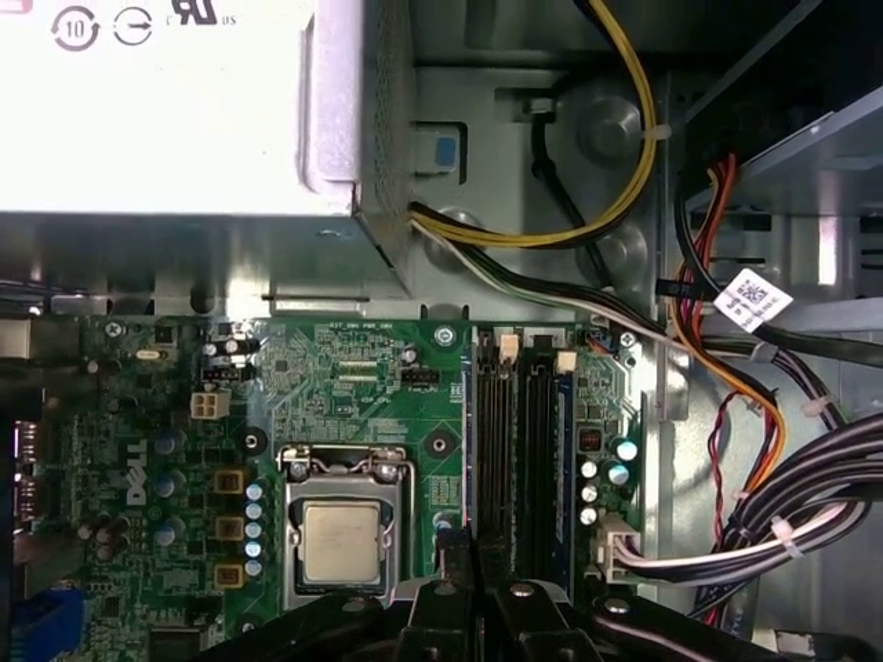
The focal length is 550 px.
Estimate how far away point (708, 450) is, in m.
0.20
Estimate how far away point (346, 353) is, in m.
0.22
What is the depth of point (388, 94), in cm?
11.7
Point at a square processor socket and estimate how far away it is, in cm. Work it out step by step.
Pixel: (341, 552)
Opposite edges: (340, 501), (340, 584)
Size in pixels = 584 − 501 = 83 px
Physical size ≈ 3.3 cm
Distance = focal length × physical size / size in pixels = 550 × 3.3 / 83 = 21.9 cm
